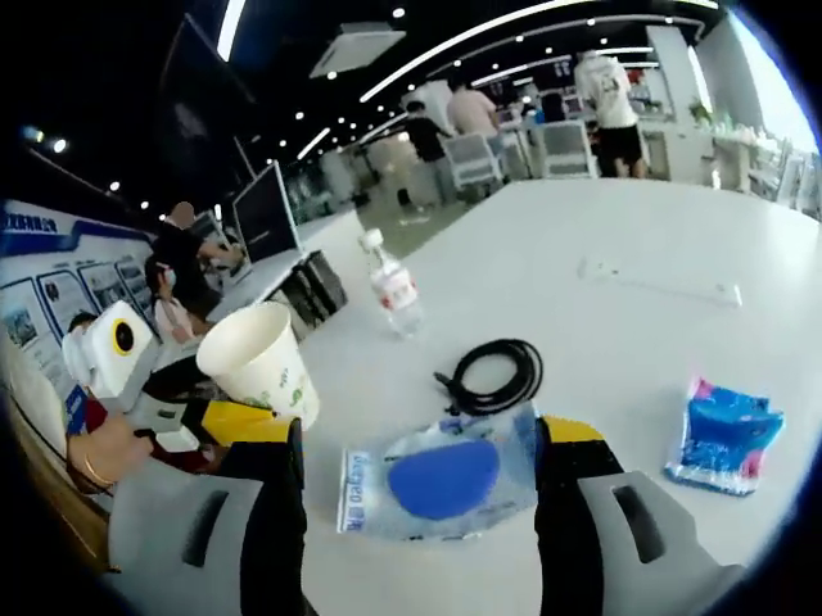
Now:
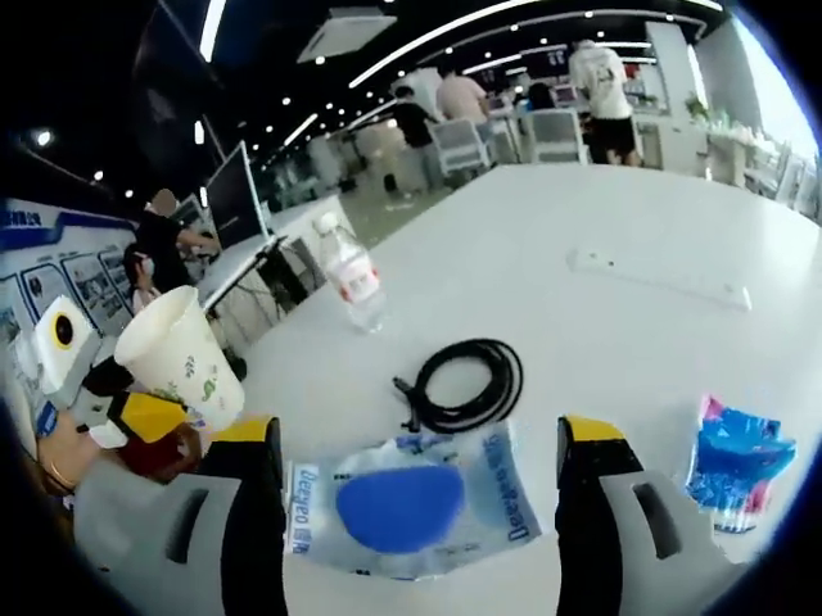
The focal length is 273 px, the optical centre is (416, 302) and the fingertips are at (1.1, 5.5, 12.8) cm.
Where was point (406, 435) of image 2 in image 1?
[448, 419]
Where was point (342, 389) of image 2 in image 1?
[385, 386]
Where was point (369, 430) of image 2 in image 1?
[410, 419]
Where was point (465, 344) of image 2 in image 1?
[494, 344]
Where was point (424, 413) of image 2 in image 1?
[462, 400]
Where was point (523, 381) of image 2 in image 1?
[543, 371]
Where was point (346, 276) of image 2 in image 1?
[390, 287]
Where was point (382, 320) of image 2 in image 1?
[418, 326]
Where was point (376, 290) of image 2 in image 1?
[414, 300]
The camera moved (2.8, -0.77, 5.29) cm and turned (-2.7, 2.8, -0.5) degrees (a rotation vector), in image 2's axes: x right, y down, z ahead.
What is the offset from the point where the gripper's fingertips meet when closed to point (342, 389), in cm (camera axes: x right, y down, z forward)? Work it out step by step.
Match in image 1: (385, 386)
Lens distortion: too large to triangulate
Estimated depth ≈ 31.0 cm
Right of the camera ≈ -9.0 cm
Down from the camera ≈ 10.5 cm
Offset = (right, down, depth) - fingertips = (-9.0, 10.5, 31.0) - (1.1, 5.5, 12.8) = (-10.1, 5.0, 18.2) cm
Between the fingers? no
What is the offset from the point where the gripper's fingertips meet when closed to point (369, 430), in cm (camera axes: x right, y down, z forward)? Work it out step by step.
Match in image 1: (410, 419)
Lens distortion: too large to triangulate
Estimated depth ≈ 25.1 cm
Right of the camera ≈ -4.8 cm
Down from the camera ≈ 12.9 cm
Offset = (right, down, depth) - fingertips = (-4.8, 12.9, 25.1) - (1.1, 5.5, 12.8) = (-5.9, 7.4, 12.3) cm
Between the fingers? no
